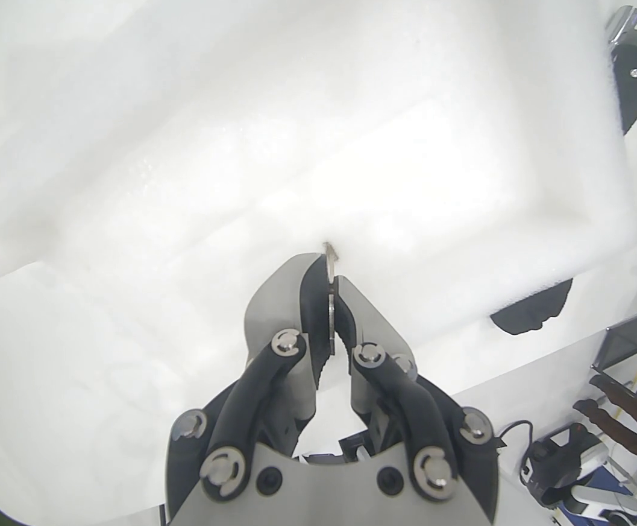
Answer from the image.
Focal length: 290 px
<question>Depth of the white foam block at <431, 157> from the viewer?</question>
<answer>7.7 in</answer>
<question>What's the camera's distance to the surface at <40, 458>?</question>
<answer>7.9 in</answer>
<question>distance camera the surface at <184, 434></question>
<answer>2.8 in</answer>
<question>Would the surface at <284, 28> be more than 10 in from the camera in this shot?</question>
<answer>no</answer>
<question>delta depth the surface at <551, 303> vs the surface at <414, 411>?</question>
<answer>7.5 in</answer>
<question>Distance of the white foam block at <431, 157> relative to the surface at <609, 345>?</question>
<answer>100.4 in</answer>
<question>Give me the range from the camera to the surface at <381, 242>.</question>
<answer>8.1 in</answer>
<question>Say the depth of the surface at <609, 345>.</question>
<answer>69.4 in</answer>
